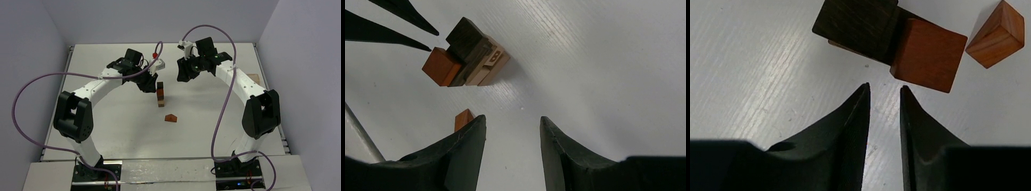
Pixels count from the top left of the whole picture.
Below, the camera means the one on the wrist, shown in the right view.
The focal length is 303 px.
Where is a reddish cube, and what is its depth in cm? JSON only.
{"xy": [928, 55], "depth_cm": 14.4}
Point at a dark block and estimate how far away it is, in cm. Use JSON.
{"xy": [858, 16], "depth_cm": 13.5}
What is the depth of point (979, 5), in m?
0.271
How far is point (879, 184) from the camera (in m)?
0.275
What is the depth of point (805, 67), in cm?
24.9
